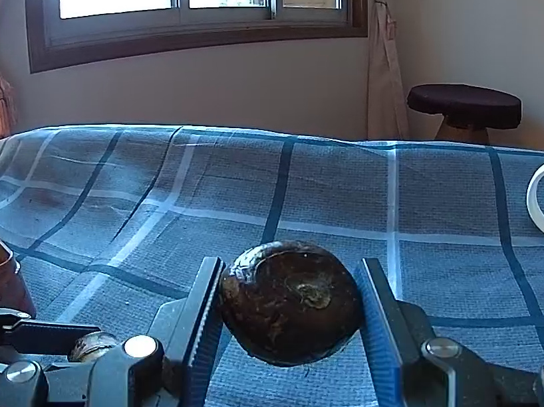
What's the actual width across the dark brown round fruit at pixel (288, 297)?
Roughly 3.7 cm.
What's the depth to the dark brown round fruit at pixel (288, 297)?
About 10.0 cm from the camera.
